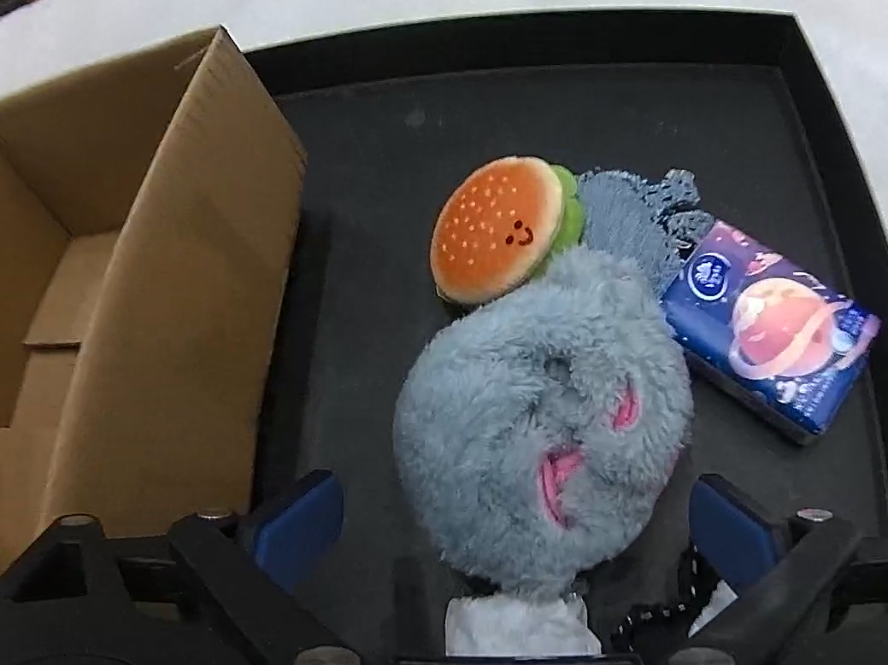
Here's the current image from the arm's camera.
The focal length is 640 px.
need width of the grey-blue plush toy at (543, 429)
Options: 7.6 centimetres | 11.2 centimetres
7.6 centimetres

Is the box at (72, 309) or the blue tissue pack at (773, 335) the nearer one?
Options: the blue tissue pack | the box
the blue tissue pack

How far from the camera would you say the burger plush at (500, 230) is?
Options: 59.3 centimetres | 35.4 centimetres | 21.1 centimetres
21.1 centimetres

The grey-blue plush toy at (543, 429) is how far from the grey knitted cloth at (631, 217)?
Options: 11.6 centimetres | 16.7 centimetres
11.6 centimetres

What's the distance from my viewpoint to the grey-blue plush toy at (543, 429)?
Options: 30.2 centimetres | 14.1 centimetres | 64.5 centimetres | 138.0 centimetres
14.1 centimetres

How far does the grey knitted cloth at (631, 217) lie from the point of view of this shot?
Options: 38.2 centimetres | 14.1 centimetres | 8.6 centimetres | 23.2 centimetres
23.2 centimetres

